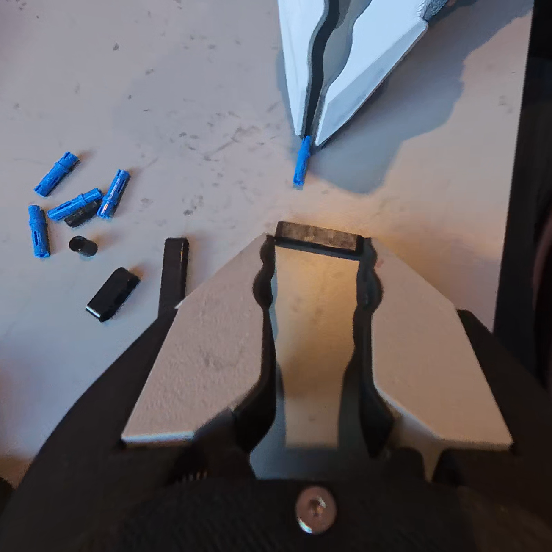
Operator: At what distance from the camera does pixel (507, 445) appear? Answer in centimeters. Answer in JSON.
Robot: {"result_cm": 5.7}
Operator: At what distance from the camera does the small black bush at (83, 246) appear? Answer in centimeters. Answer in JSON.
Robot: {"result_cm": 15.9}
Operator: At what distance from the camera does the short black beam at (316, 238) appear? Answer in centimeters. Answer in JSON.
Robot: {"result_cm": 14.8}
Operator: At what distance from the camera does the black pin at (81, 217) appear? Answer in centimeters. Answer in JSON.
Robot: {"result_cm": 16.6}
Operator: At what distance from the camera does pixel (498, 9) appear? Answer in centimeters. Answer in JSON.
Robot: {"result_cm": 16.9}
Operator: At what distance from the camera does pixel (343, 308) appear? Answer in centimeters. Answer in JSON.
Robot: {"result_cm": 14.6}
